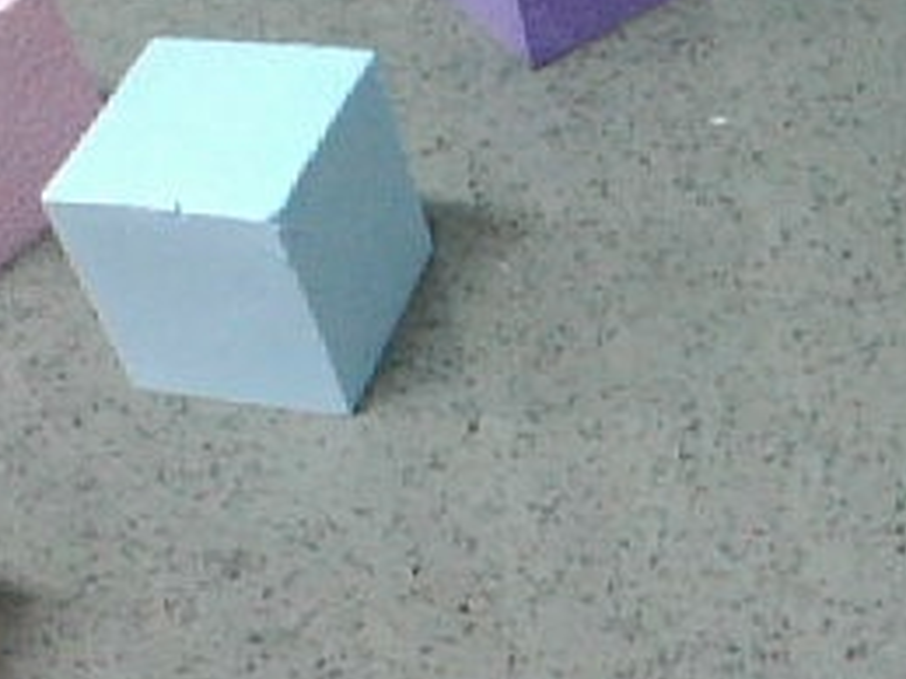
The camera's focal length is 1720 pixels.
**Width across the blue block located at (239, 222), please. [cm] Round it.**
9

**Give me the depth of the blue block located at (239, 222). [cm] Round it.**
37

